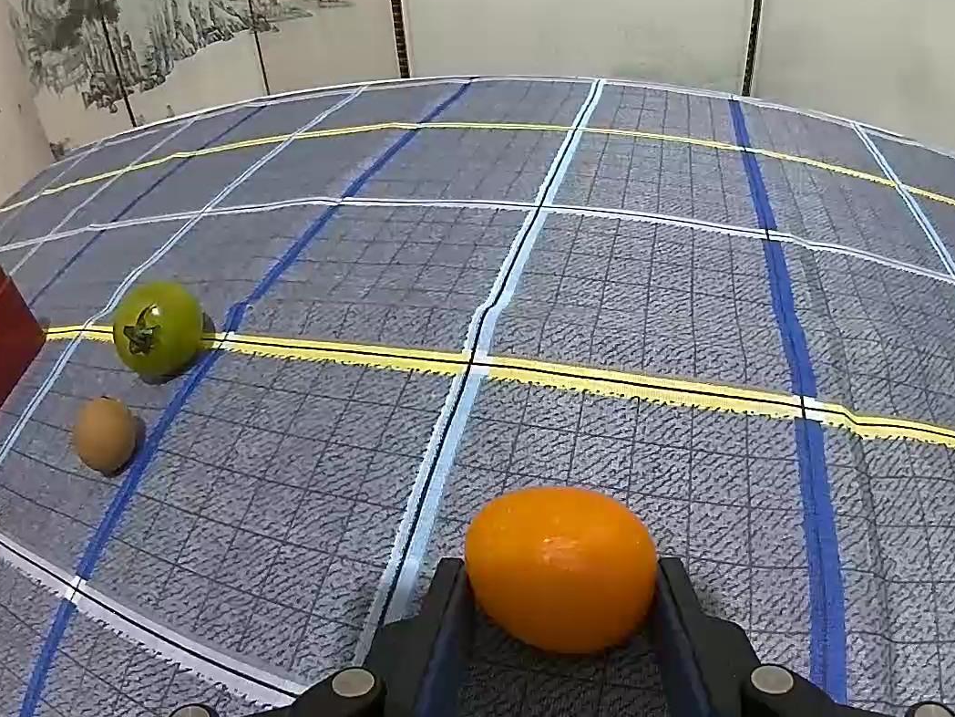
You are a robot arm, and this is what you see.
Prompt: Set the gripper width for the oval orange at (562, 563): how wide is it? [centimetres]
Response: 3.7

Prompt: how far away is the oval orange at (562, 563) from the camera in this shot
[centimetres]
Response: 9.9

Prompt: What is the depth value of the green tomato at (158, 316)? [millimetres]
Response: 158

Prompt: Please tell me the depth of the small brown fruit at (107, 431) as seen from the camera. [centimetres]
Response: 13.9

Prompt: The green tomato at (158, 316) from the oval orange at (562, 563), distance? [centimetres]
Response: 16.6

